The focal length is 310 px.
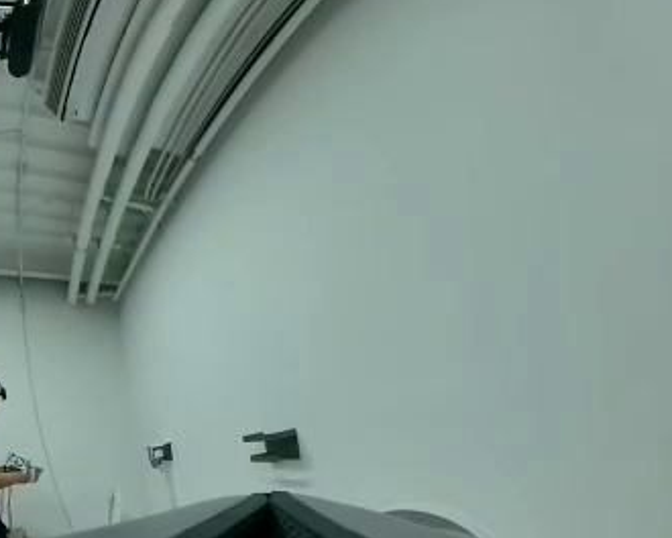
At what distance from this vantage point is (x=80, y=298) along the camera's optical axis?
226.5 cm

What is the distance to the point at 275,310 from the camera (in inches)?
39.09

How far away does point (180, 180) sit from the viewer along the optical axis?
5.288ft

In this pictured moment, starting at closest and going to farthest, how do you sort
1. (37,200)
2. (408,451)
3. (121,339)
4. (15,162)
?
(408,451), (15,162), (37,200), (121,339)

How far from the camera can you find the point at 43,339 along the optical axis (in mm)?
1877

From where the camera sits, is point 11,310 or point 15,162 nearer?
point 15,162

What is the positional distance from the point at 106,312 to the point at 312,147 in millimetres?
2641

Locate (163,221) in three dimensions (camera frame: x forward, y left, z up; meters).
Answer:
(1.912, 1.147, 0.372)

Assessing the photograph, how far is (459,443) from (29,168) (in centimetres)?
264.2

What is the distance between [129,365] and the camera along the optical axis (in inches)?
83.27

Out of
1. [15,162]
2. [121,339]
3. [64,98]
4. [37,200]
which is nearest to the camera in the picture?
[64,98]

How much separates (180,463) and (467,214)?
5.639 feet

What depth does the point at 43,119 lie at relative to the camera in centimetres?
128.4

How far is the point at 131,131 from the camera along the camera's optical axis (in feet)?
4.495

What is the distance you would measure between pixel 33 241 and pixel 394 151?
287.3cm

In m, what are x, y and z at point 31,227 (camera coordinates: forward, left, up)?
(1.781, 2.389, 0.492)

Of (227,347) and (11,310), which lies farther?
(11,310)

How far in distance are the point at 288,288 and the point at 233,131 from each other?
93.7 cm

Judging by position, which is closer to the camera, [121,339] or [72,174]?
[72,174]

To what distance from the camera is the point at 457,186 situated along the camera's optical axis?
2.257 feet

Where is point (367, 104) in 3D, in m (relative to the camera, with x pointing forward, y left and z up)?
(0.903, -0.103, 0.481)

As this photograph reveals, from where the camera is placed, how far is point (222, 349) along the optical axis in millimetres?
1167

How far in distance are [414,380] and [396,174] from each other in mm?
498
